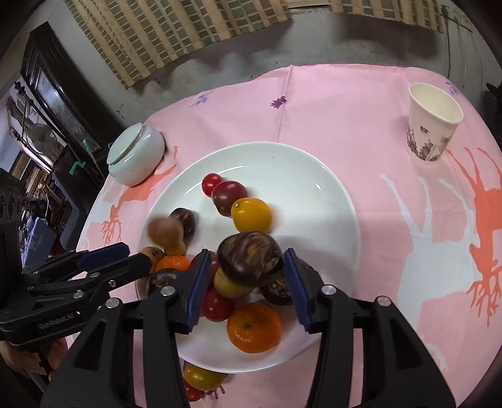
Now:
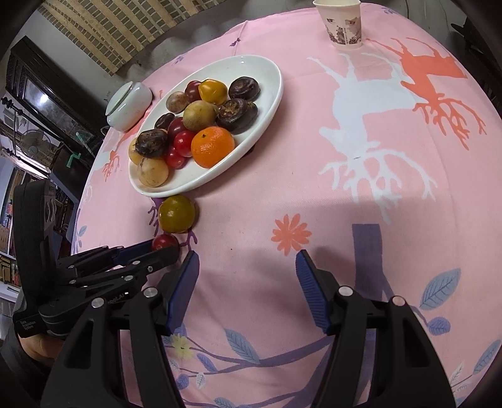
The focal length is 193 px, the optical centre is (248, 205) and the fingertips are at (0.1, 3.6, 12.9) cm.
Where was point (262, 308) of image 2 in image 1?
out of view
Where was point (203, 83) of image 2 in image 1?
[238, 206]
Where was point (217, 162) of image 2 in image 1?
[258, 352]
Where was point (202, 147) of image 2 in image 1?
[243, 338]
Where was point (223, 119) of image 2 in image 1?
[272, 290]
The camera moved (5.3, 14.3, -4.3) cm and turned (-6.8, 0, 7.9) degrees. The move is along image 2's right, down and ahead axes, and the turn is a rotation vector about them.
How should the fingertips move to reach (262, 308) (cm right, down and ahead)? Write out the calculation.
Same point in image 1: out of view, so can't triangulate
Depth by eye ~ 14.3 cm
Right of the camera ~ 1.1 cm
Down from the camera ~ 8.5 cm
From the fingertips = (right, down, depth) - fingertips = (1.1, 8.5, 14.3) - (0.1, 3.6, 12.9) = (1.0, 4.9, 1.4) cm
Is that point where the fingertips would close? no
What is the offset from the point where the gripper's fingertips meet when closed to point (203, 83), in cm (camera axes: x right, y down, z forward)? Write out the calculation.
Same point in image 1: (238, 206)
Lens distortion: too large to triangulate
Depth by eye ~ 21.9 cm
Right of the camera ~ -6.2 cm
Down from the camera ~ -16.5 cm
From the fingertips = (right, down, depth) - fingertips = (-6.2, -16.5, 21.9) - (0.1, 3.6, 12.9) = (-6.3, -20.1, 9.0) cm
Is that point where the fingertips would close? no
